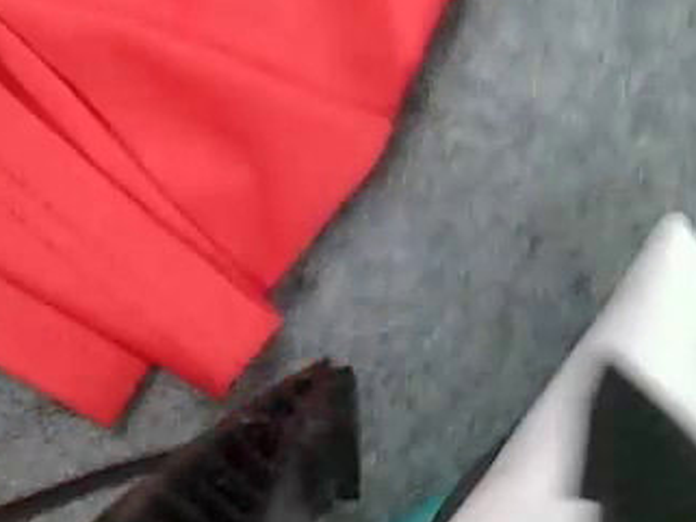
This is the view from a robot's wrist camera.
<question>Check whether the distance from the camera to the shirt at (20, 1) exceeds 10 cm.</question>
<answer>Yes</answer>
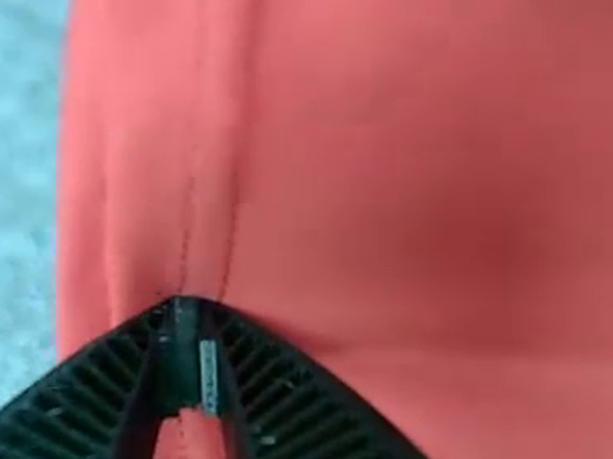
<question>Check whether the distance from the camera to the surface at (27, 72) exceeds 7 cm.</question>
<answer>Yes</answer>
